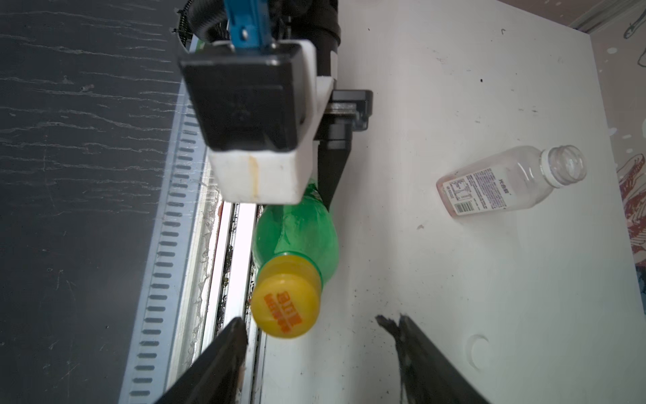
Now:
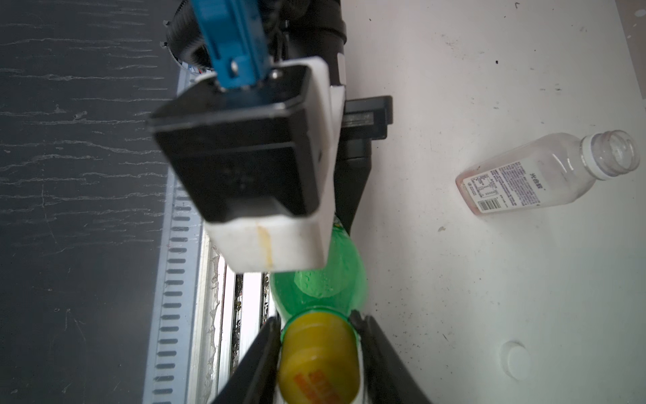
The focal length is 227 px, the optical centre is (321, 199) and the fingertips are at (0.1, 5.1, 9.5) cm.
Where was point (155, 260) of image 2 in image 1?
[150, 231]
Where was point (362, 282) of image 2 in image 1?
[335, 247]
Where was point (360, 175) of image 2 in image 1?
[340, 158]
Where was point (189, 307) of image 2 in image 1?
[178, 278]
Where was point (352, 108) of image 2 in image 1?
[337, 97]
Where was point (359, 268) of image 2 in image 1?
[333, 232]
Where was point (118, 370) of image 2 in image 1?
[106, 331]
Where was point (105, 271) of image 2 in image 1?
[100, 236]
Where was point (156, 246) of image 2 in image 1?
[151, 218]
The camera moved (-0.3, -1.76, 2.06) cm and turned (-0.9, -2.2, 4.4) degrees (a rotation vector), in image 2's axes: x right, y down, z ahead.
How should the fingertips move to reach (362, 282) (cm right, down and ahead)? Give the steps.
In image 1: (335, 247)
Lens distortion: small
With the camera's turn undone = (335, 247) rotated by (0.9, 2.2, -4.4) degrees = (347, 242)
Shift in y = 242 - 282 = -40 px
Pixels from centre = 242 - 199 = 43 px
Depth = (focal length * move down - pixels from centre * move ahead) / shift = (227 * (-1.76) - 43 * 2.06) / (-40) = (-399.52 - 88.58) / (-40) = -488.1 / (-40) = 12.2 cm
Right of the camera ≈ 2.2 cm
Down from the camera ≈ 4.2 cm
From the fingertips = (right, down, depth) - fingertips = (2.2, 4.2, 12.2) - (0.1, 5.1, 9.5) = (2.1, -0.9, 2.7) cm
Between the fingers? no
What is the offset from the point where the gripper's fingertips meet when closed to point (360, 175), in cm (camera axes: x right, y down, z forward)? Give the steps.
In image 1: (340, 158)
Lens distortion: small, but non-square pixels can throw off triangulation
Depth by eye ≈ 12.4 cm
Right of the camera = (x - centre x) * depth / focal length = (360 - 321) * 12.4 / 227 = 2.1 cm
Down from the camera = (y - centre y) * depth / focal length = (175 - 199) * 12.4 / 227 = -1.3 cm
From the fingertips = (right, down, depth) - fingertips = (2.1, -1.3, 12.4) - (0.1, 5.1, 9.5) = (2.0, -6.4, 2.9) cm
Between the fingers? no
